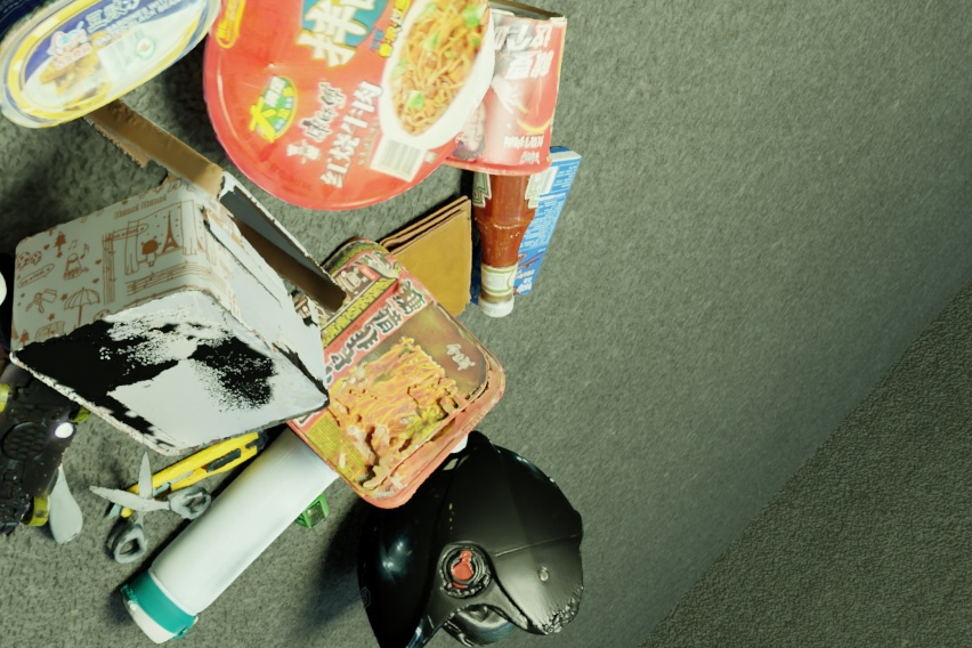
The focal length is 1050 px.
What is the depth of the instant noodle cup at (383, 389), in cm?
88.8
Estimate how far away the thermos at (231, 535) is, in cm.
95.1
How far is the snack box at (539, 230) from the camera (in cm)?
102.9
